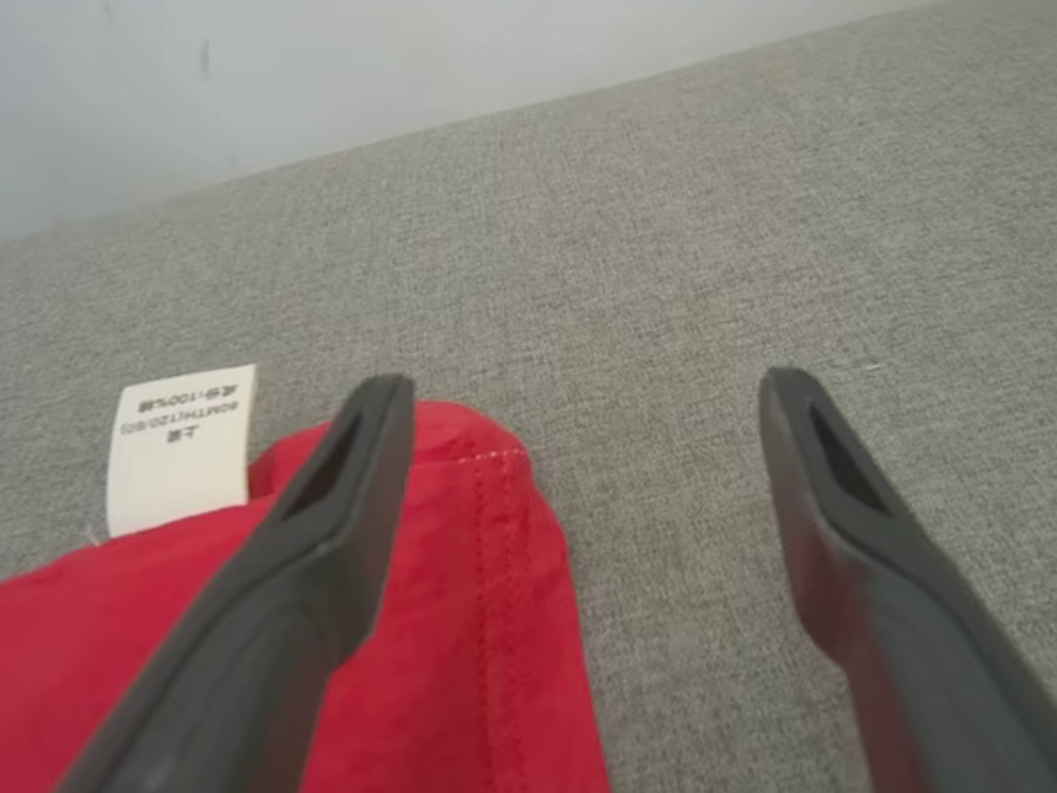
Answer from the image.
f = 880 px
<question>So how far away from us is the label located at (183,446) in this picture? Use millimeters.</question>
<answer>149 mm.</answer>
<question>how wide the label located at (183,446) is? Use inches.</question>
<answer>1.0 in.</answer>
